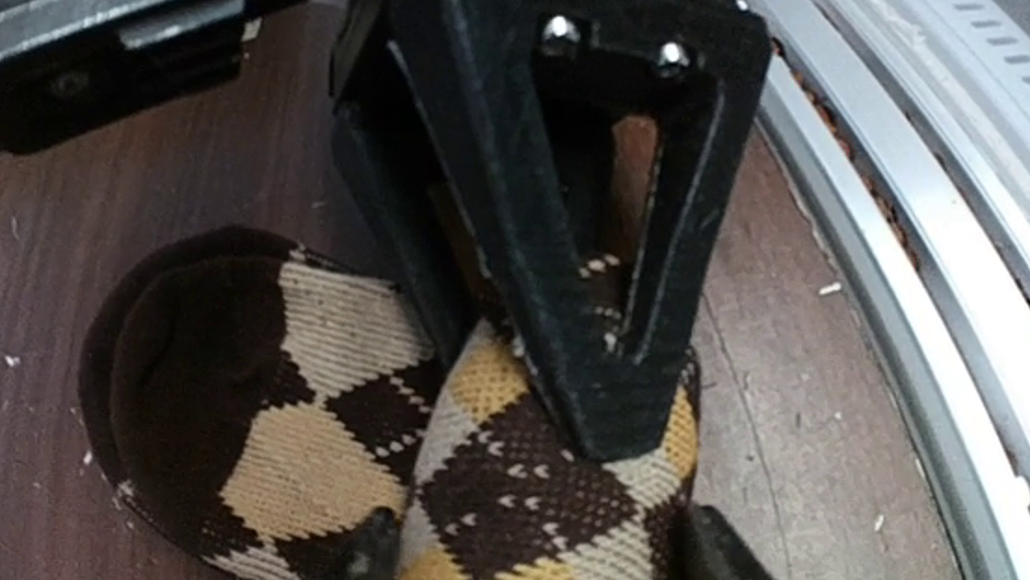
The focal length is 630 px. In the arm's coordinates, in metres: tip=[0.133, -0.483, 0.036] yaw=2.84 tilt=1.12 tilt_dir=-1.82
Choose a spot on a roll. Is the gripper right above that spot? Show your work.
Roll: at (536, 499)
Going straight down, the gripper lands at: (541, 536)
Offset right in the image ≈ 0.002 m
Offset up in the image ≈ 0.002 m
Image right, in the arm's axes = (cos(yaw), sin(yaw)) = (cos(2.84), sin(2.84)) = (-0.955, 0.297)
Image up, in the arm's axes = (-sin(yaw), cos(yaw)) = (-0.297, -0.955)
Move = offset right × image right + offset up × image up = 0.002 × (-0.955, 0.297) + 0.002 × (-0.297, -0.955) = (-0.003, -0.001) m
Goal = tip + move = (0.133, -0.483) + (-0.003, -0.001) = (0.130, -0.484) m
Length of the move = √((-0.003)² + (-0.001)²) = 0.003 m
Lined up (within 0.02 m)? 0.003 < 0.02, so yes
